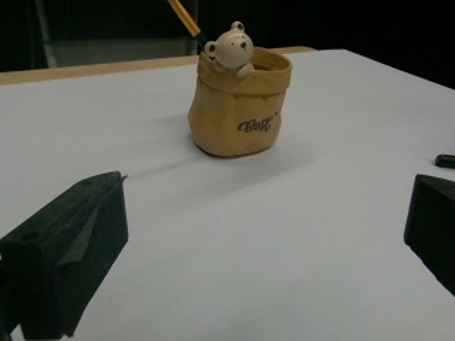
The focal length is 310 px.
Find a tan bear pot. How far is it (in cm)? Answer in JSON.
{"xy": [238, 103], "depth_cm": 23.8}
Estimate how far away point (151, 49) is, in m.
1.736
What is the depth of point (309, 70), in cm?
50.8
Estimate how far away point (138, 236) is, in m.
0.188
